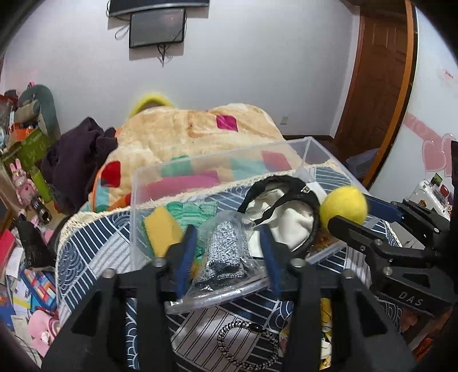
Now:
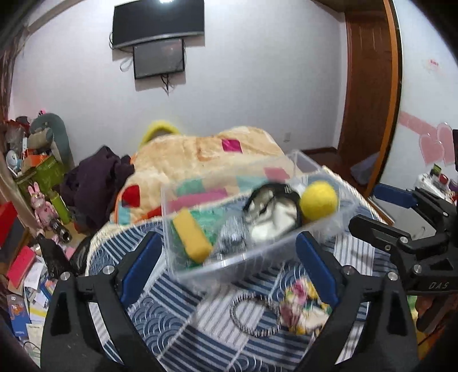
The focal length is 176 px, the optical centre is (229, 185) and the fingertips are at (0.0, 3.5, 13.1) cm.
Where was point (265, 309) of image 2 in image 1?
[260, 338]
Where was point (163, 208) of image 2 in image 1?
[133, 197]
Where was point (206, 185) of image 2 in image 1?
[195, 166]
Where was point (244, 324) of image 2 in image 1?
[234, 353]
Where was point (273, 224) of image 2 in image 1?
[279, 233]
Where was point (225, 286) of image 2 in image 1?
[212, 308]
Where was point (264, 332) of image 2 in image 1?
[258, 365]
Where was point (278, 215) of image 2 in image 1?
[287, 222]
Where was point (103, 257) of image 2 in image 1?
[70, 252]
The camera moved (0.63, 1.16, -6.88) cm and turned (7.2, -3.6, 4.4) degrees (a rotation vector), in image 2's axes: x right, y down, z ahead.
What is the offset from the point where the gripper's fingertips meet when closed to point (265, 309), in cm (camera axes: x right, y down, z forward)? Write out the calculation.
In image 1: (260, 338)
Lens distortion: too large to triangulate
Depth by eye ≈ 17.0 cm
Right of the camera ≈ 4.3 cm
Down from the camera ≈ 14.9 cm
Offset = (right, down, depth) − fingertips = (4.3, 14.9, 17.0) − (0.0, 3.5, 13.1) = (4.3, 11.4, 3.9) cm
Between the fingers? no
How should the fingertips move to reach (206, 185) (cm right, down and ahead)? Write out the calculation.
In image 1: (195, 166)
Lens distortion: too large to triangulate
Depth by eye ≈ 28.9 cm
Right of the camera = (x − centre x) × depth ÷ focal length = (206 − 229) × 28.9 ÷ 176 = -3.8 cm
Down from the camera = (y − centre y) × depth ÷ focal length = (185 − 185) × 28.9 ÷ 176 = 0.0 cm
Offset = (right, down, depth) − fingertips = (-3.8, 0.0, 28.9) − (0.0, 3.5, 13.1) = (-3.8, -3.5, 15.8) cm
Between the fingers? no
